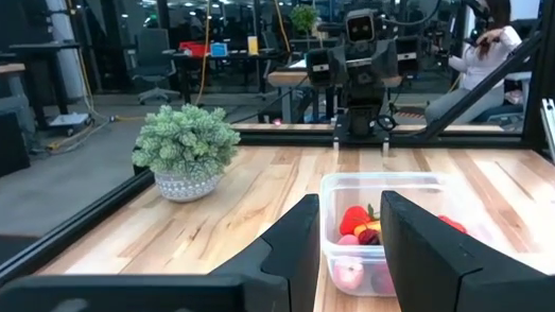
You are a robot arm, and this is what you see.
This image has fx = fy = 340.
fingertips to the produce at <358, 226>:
right: 0.04 meters; down: 0.16 meters; forward: 0.24 meters
